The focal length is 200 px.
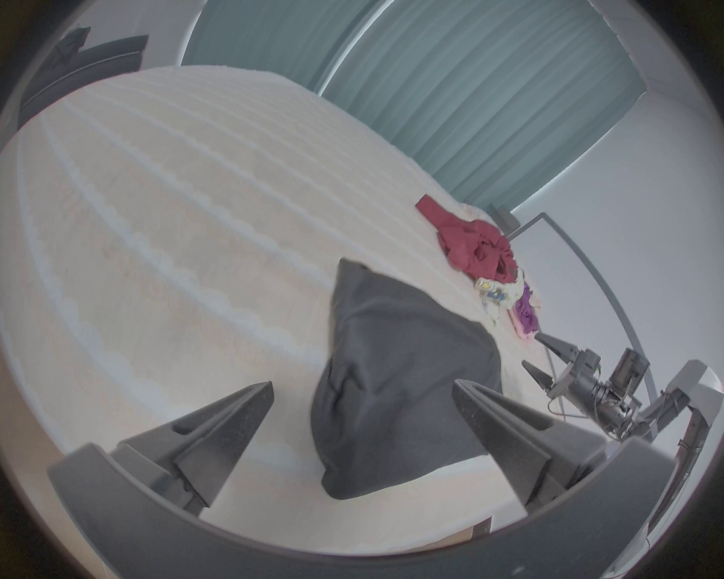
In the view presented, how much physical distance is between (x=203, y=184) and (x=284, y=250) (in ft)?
0.403

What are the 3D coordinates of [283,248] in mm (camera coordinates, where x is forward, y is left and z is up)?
(185, 78, 41)

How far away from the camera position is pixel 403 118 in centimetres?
108.6

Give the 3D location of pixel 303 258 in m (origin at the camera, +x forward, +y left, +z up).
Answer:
(0.194, 0.059, 0.032)

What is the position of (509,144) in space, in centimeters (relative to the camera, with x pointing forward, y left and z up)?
(102.7, -110.8, 109.2)

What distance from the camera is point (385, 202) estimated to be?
0.390 metres

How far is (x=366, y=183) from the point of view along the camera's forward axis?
0.395 m

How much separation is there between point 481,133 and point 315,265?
5.467ft

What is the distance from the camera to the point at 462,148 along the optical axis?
3.811ft

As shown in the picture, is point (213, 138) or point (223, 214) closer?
point (223, 214)

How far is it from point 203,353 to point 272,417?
0.203 ft

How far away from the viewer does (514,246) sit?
1.194 m

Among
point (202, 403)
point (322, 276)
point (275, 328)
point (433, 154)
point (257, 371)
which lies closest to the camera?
point (202, 403)

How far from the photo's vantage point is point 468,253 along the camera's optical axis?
430 millimetres

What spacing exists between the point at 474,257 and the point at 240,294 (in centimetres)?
48.0

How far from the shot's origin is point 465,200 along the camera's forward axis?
1.482m

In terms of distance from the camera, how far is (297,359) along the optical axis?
0.141 m

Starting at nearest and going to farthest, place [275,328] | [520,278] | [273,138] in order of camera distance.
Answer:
[275,328], [273,138], [520,278]

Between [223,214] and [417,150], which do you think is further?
[417,150]

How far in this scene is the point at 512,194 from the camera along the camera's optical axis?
1328mm

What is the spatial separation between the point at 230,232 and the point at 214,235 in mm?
15

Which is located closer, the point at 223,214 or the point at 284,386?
the point at 284,386

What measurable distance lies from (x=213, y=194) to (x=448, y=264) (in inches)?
17.31
